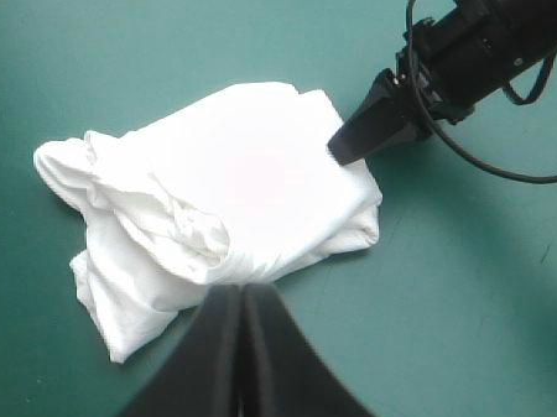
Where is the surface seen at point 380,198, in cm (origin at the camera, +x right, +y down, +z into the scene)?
(7.7, -0.8, 47.2)

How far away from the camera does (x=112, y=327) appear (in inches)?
16.42

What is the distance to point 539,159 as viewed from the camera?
0.51 meters

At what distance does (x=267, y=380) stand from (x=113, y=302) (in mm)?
361

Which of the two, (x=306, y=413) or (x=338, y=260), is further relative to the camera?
(x=338, y=260)

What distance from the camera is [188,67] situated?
529mm

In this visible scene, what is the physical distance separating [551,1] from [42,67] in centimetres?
39.9

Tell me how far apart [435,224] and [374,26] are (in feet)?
0.64

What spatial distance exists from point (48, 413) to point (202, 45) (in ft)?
1.06

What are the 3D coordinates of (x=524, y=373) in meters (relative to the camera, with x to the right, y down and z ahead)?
(0.170, 0.114, 0.450)

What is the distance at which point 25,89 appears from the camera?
51.2cm

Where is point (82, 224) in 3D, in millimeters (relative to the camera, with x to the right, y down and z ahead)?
(-153, 13, 471)

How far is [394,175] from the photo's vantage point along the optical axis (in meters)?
0.50

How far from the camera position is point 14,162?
1.596 ft

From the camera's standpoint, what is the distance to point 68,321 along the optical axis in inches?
17.46

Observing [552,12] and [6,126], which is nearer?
[552,12]

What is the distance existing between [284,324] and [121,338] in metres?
0.34

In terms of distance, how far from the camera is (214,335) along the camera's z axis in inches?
3.75

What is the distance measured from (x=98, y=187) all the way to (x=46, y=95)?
0.433 ft

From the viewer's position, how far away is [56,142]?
0.46 meters

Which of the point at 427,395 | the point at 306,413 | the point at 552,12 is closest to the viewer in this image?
the point at 306,413

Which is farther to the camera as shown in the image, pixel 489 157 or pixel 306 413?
pixel 489 157

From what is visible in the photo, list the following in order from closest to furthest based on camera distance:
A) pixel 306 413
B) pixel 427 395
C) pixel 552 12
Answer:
pixel 306 413 → pixel 552 12 → pixel 427 395
